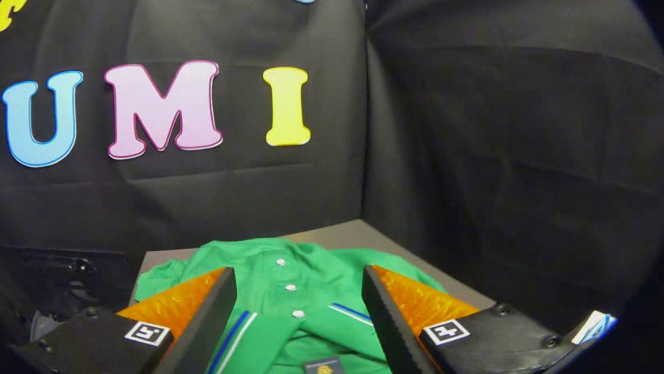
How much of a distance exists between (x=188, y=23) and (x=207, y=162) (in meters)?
0.517

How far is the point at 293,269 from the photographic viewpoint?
0.280 metres

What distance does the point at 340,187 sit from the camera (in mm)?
979

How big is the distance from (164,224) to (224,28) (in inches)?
29.03

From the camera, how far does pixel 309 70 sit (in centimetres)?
83.0

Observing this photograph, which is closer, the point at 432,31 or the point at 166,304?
the point at 166,304

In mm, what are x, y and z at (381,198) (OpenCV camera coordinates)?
(184, 52, 978)

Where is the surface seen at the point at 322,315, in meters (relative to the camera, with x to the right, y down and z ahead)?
(-0.005, 0.130, 0.209)

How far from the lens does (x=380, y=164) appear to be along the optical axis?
0.947 m

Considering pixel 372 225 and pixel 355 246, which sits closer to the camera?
pixel 355 246

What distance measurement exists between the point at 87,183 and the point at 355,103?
0.956 meters

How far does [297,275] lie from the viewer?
27.0cm

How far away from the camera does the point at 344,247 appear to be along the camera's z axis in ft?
1.304

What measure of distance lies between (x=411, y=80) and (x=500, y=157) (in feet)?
1.322

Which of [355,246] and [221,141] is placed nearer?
[355,246]

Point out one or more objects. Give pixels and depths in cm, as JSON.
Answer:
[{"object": "pale tabletop", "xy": [373, 233], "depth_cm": 44.0}, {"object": "green shirt", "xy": [296, 342], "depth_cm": 19.2}]

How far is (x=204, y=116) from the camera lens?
695 millimetres

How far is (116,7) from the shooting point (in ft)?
1.349
